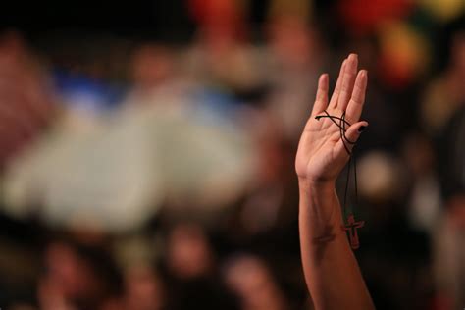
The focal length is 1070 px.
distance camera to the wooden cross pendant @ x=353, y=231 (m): 1.479
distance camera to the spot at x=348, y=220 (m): 1.479
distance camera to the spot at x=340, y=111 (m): 1.475
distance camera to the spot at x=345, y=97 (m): 1.472
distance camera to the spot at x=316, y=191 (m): 1.467
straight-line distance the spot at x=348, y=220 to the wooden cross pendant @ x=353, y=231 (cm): 1.6
